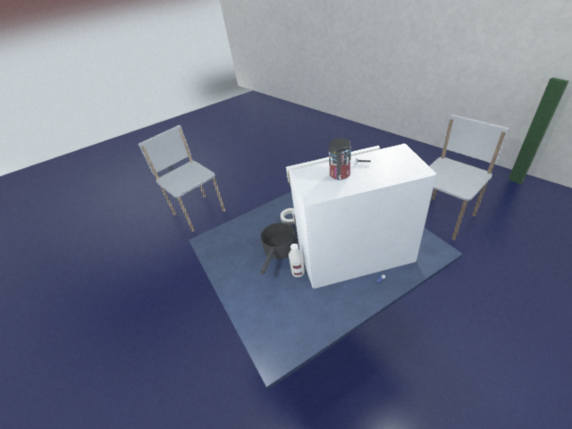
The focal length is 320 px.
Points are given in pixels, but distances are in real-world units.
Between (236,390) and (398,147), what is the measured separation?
1.723 m

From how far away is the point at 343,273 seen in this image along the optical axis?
1421 mm

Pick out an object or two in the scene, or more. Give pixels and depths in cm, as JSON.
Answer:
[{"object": "jar", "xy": [340, 158], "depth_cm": 113.6}, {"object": "pot", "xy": [276, 239], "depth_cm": 169.5}, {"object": "bottle", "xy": [296, 261], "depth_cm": 142.3}]

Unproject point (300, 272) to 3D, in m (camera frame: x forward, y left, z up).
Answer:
(1.479, -0.068, -0.265)

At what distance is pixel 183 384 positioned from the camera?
6.821ft

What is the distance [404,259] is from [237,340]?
4.511 feet

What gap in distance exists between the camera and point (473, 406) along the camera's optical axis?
179.9 centimetres

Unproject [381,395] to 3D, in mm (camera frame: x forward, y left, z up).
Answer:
(1895, -561, -1067)

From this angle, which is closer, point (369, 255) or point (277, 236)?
point (369, 255)

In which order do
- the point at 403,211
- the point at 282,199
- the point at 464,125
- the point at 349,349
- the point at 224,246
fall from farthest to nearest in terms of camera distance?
1. the point at 464,125
2. the point at 349,349
3. the point at 282,199
4. the point at 224,246
5. the point at 403,211

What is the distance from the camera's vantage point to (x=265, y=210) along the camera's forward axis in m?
1.884

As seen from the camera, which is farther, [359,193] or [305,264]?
[305,264]

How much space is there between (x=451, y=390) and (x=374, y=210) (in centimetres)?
138.3

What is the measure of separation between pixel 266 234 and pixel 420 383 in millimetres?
1302

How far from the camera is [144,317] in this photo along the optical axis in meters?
2.494

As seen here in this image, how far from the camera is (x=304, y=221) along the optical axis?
1.201 metres

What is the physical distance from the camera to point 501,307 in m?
2.208

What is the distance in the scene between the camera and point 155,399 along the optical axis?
203.1 centimetres
